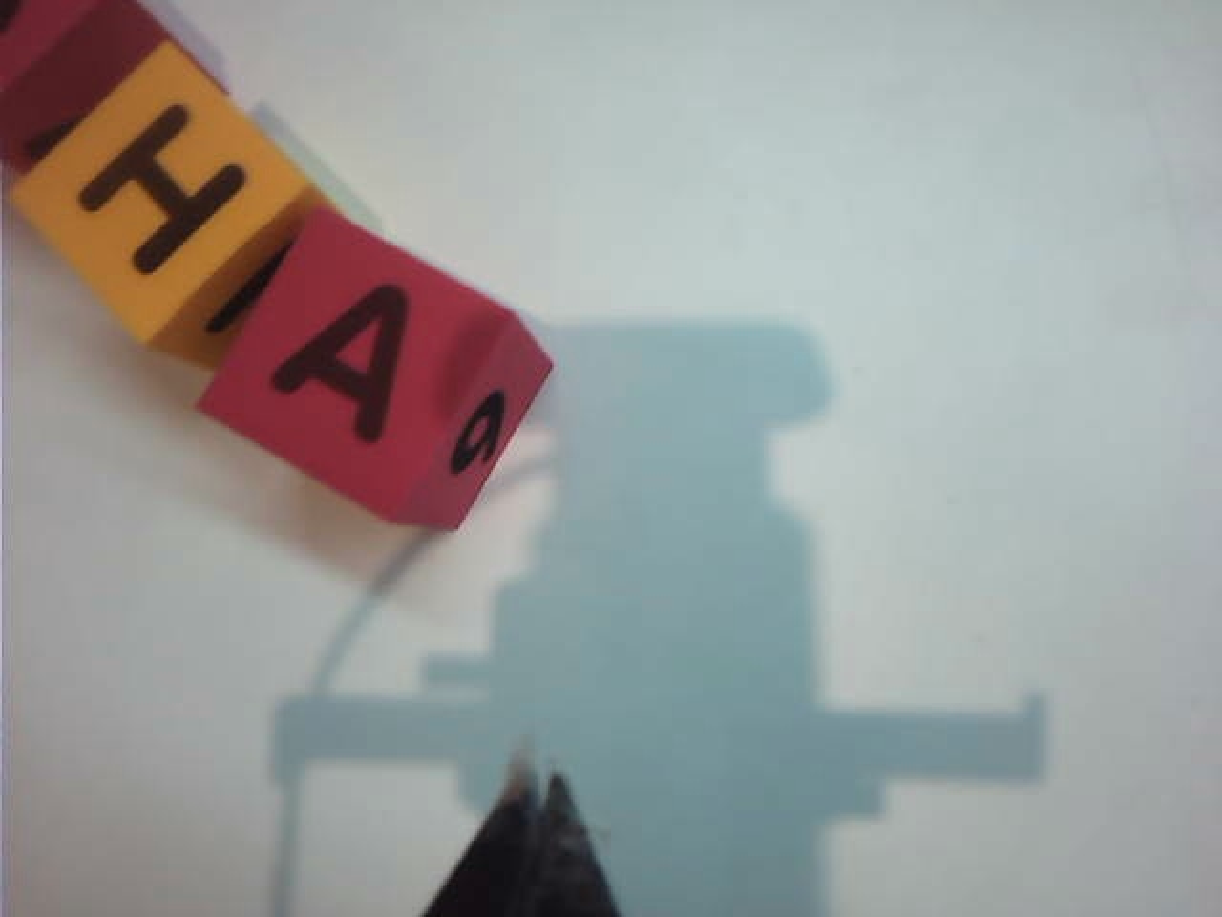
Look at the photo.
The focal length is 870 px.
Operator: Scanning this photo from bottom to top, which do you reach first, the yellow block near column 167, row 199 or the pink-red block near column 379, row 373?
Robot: The pink-red block.
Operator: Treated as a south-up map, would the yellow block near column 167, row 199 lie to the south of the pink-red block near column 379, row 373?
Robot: Yes.
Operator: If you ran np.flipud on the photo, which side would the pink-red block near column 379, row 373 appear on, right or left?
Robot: Left.
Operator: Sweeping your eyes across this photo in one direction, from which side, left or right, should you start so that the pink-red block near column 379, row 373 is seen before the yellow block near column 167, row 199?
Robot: Right.
